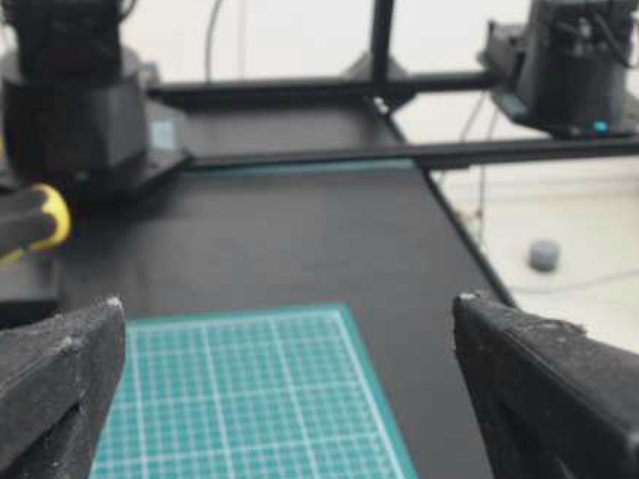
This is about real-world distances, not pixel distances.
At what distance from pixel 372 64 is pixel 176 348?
0.51 meters

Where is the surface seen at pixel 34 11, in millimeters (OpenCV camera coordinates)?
(-239, -192, 793)

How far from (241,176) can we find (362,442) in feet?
1.19

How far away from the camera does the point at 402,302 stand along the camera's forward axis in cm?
72.0

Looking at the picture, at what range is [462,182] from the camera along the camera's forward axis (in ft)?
8.03

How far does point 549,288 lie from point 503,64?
1.18m

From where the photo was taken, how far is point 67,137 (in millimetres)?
817

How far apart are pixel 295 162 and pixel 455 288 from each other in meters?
0.23

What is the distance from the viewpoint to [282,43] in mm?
2233

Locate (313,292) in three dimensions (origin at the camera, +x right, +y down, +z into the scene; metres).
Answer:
(-0.005, 0.041, 0.725)

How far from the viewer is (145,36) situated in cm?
215.1

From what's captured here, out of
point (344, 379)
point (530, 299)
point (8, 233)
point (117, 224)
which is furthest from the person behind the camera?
point (530, 299)

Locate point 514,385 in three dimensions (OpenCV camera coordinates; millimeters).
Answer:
(28, 21, 134)

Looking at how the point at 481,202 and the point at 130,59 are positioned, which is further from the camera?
the point at 481,202

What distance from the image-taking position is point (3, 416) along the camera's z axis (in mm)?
107

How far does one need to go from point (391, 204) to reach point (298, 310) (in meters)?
0.19

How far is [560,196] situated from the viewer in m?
2.54

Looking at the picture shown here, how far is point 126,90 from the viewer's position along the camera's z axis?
2.737 feet

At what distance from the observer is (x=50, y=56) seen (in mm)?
822

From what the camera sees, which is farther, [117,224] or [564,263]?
[564,263]

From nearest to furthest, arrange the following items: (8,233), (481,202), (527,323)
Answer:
1. (527,323)
2. (8,233)
3. (481,202)

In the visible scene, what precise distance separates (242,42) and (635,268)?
1.07m

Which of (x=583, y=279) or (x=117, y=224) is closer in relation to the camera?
(x=117, y=224)
